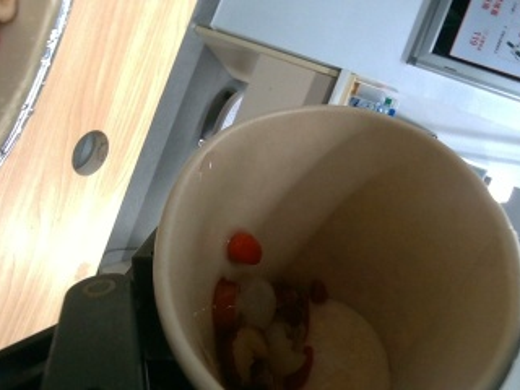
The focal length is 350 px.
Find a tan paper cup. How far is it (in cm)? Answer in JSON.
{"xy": [374, 216], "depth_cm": 11.7}
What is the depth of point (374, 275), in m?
0.129
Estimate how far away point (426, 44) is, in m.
1.355
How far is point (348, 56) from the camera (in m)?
1.415
